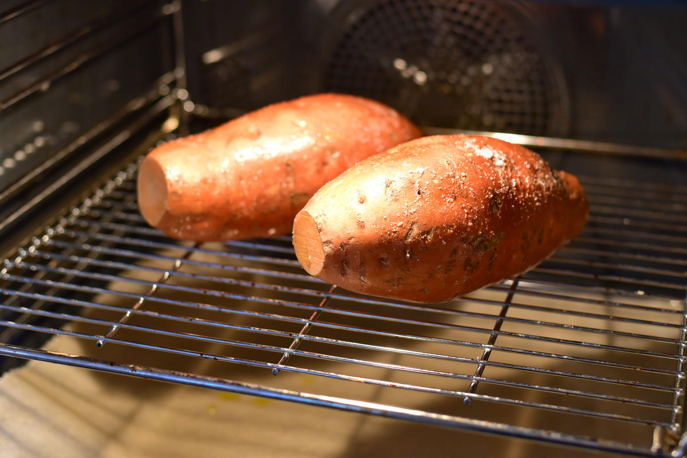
1. Estimate the actual length of the cut end of sweet potato at (151, 191). (in inches)
1.6 in
2. What depth would a depth sensor at the camera report for the sweet potato at (437, 217) in inches?
20.6 in
3. Camera-to-cut end of sweet potato at (151, 191) range in inches?
23.3 in
4. Estimate the sweet potato at (437, 217)'s real width, not how big it looks in the image. (in inches)
3.3 in
